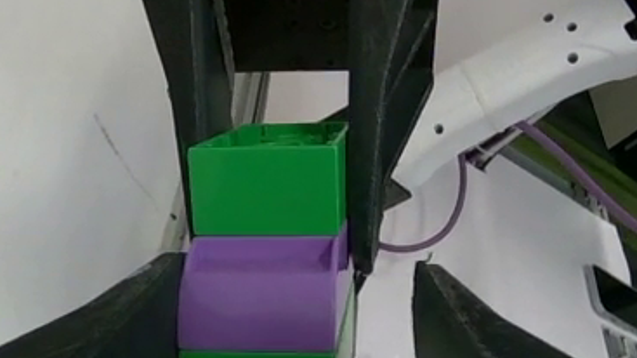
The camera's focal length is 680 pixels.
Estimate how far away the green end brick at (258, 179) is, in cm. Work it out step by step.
True span ≈ 3.3 cm
Endpoints: (190, 179), (344, 179)
Span in the image = 344 − 190 = 154 px
Distance = focal length × true span ÷ span in the image = 680 × 3.3 ÷ 154 = 14.6 cm
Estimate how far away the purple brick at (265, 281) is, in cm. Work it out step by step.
True span ≈ 2.3 cm
Endpoints: (265, 237), (265, 350)
Span in the image = 350 − 237 = 113 px
Distance = focal length × true span ÷ span in the image = 680 × 2.3 ÷ 113 = 13.8 cm
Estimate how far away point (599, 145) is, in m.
3.469
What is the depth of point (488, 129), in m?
0.491
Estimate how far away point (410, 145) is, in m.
0.493
